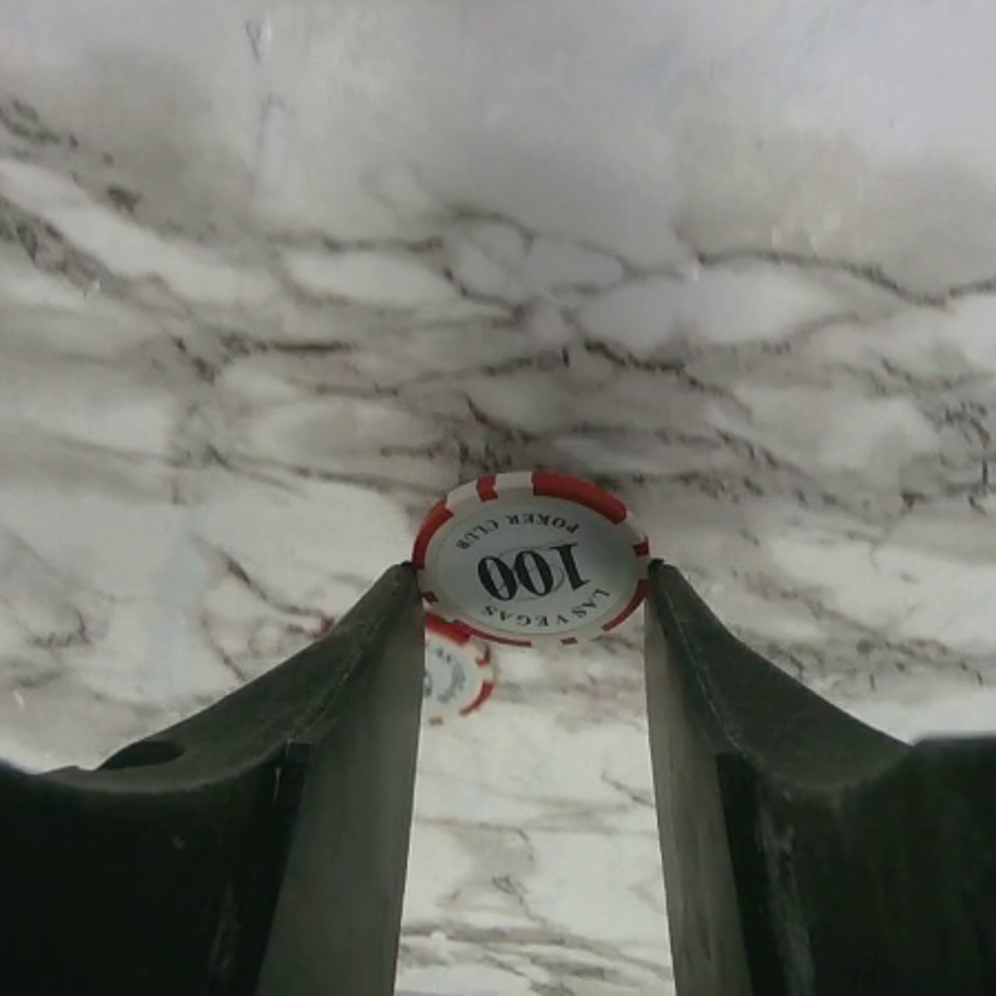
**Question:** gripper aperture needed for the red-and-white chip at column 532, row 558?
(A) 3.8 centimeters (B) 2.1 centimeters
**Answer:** (A) 3.8 centimeters

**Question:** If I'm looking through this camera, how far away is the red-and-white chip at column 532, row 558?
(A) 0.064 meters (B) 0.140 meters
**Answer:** (B) 0.140 meters

